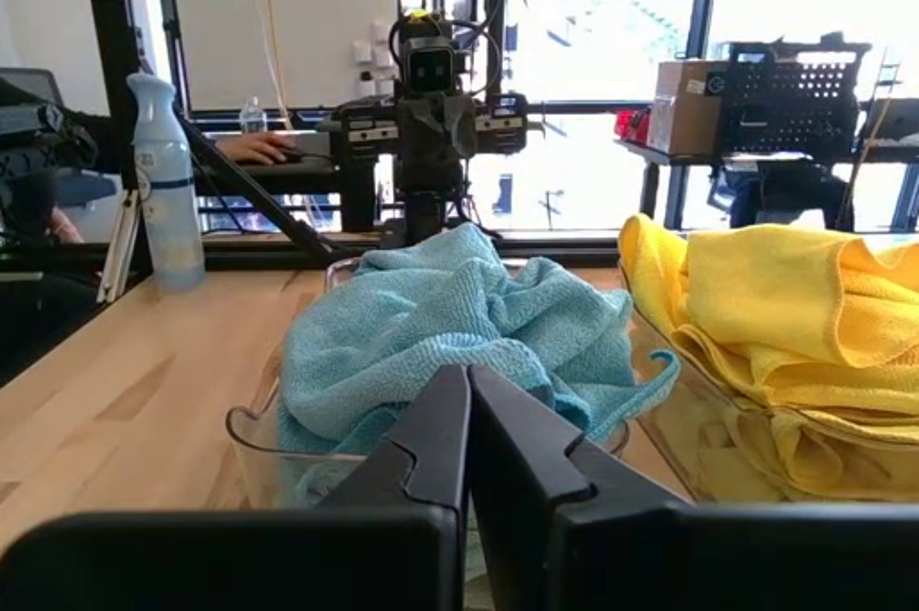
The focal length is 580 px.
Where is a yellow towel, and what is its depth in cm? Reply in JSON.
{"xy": [828, 326], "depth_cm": 27.3}
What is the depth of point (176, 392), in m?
0.48
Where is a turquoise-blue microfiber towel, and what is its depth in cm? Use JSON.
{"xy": [431, 309], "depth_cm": 25.7}
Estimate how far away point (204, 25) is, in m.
3.21
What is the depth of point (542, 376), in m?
0.20
